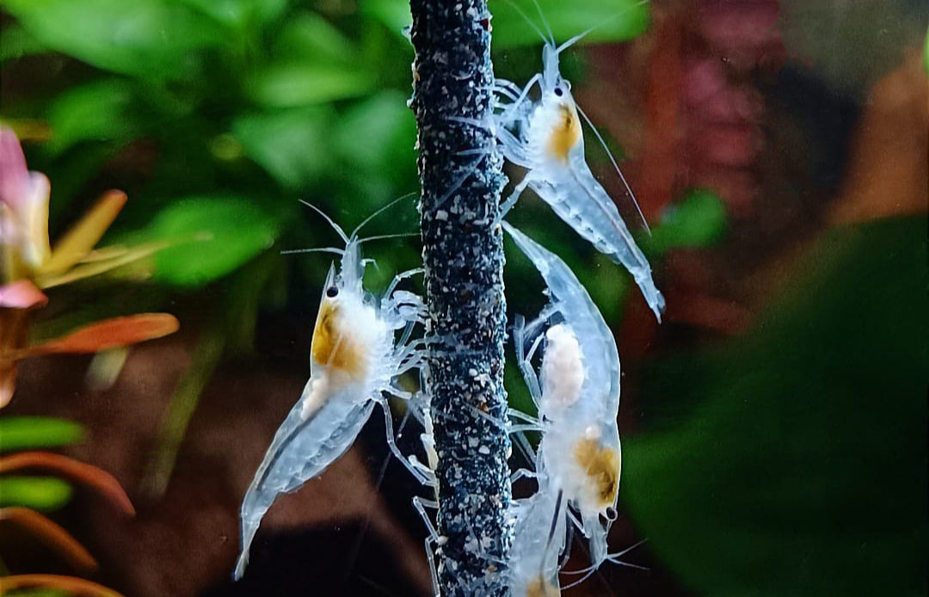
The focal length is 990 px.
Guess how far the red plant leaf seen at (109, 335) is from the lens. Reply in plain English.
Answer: Somewhere near 107 millimeters.
